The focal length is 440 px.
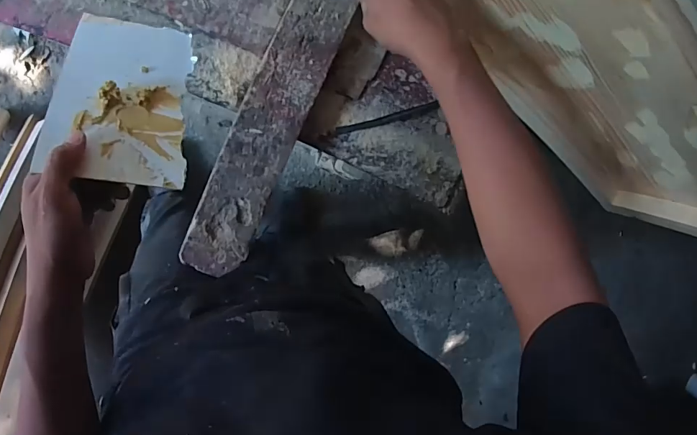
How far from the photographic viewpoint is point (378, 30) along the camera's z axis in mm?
409

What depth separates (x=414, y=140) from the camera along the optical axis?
0.659 metres

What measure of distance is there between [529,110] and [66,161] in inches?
24.41

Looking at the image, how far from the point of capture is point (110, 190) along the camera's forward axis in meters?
0.334

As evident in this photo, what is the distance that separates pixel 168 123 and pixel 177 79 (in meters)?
0.050

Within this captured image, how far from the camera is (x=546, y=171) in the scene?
36.1 centimetres

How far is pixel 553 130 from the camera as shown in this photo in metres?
0.649

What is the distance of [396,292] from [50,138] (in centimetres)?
140.2

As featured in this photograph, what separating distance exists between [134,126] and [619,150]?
24.85 inches

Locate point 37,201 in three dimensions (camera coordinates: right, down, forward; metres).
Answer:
(-0.233, -0.014, 0.274)

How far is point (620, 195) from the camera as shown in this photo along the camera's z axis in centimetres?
66.0

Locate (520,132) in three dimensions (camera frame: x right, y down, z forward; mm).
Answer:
(154, -74, 367)

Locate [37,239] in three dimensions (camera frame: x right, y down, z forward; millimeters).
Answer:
(-236, 16, 277)

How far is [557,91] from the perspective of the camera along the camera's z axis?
0.560 meters

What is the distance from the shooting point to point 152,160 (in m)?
0.343

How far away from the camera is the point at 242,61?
560 millimetres
